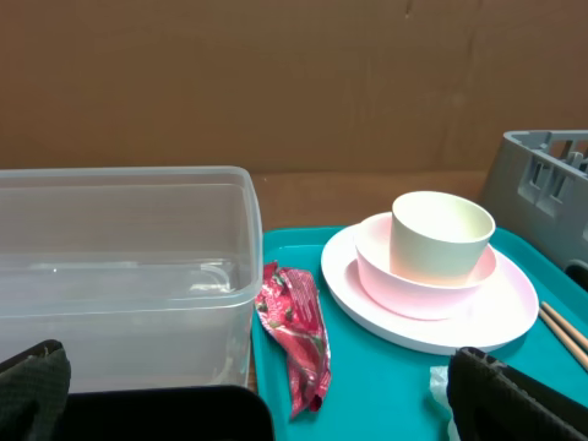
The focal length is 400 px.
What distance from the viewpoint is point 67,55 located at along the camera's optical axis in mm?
509

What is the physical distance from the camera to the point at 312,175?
0.622m

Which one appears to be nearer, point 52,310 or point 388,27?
point 52,310

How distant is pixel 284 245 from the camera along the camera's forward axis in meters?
0.438

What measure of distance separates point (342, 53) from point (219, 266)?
343mm

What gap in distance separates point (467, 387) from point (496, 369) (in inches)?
0.46

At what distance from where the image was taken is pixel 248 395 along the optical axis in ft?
0.739

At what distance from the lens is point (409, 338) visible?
0.304 metres

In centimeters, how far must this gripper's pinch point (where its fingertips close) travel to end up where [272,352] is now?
22.1

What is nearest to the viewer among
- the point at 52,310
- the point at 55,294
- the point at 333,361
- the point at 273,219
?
the point at 52,310

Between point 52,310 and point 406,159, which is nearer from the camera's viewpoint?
point 52,310

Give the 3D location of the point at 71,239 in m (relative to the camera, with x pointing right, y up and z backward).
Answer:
(-0.215, -0.018, -0.366)

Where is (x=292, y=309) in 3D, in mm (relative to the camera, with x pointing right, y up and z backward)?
(-2, -73, -327)

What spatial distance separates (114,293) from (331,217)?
27.2cm

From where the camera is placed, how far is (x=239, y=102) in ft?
1.856

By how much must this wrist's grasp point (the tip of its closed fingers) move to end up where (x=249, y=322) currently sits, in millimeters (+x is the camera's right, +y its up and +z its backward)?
(-17, -25, -134)

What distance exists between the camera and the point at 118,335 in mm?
211

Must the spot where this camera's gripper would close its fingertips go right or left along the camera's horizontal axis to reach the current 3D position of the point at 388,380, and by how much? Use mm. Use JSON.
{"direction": "right", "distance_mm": 77}

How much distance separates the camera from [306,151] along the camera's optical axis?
2.020 feet

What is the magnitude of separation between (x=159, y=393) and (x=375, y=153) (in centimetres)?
50.1

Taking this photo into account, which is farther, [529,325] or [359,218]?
[359,218]

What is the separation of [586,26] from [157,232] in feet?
2.067

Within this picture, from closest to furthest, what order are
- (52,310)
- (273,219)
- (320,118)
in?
1. (52,310)
2. (273,219)
3. (320,118)

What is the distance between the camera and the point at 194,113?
566 millimetres

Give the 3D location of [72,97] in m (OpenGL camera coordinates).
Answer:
(-0.313, 0.175, -0.537)

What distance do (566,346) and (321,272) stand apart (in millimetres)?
208

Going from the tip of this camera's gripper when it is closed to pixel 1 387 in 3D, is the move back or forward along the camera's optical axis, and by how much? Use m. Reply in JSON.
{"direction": "back", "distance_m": 0.028}
